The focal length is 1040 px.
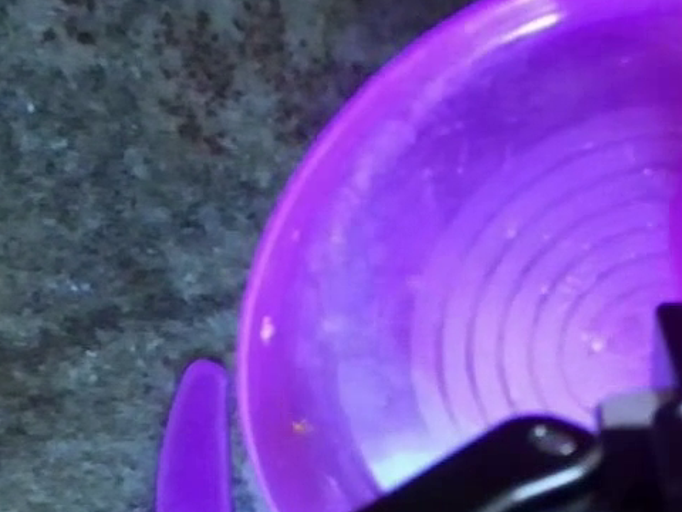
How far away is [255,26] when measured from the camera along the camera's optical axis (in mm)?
263

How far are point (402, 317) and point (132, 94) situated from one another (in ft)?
0.300

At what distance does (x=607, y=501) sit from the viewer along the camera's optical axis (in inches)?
4.59

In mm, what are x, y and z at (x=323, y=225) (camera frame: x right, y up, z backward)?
(-3, 7, -227)

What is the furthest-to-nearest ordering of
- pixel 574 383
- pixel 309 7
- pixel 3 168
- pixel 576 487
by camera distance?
pixel 3 168 > pixel 309 7 > pixel 574 383 > pixel 576 487

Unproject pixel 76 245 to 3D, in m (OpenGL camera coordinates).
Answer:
(-0.067, 0.003, -0.287)

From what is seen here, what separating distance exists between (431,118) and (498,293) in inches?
1.67

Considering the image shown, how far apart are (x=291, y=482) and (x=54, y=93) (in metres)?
0.115

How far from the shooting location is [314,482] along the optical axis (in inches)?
9.21

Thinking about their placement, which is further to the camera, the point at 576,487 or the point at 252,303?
the point at 252,303

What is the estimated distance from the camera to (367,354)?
0.777ft

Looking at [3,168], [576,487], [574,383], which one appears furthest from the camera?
[3,168]

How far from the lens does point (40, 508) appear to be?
1.045ft

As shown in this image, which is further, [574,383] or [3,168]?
[3,168]

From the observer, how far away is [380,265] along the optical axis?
0.231 metres

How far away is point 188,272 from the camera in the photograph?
0.947 feet

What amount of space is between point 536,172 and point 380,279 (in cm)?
4.2

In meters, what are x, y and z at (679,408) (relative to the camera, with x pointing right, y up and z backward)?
(0.042, -0.019, -0.124)

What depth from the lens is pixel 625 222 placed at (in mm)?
224

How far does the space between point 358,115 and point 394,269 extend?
3.5 cm

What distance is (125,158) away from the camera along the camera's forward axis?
27.8cm

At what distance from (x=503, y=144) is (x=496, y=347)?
47 mm

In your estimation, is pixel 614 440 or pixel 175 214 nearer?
pixel 614 440
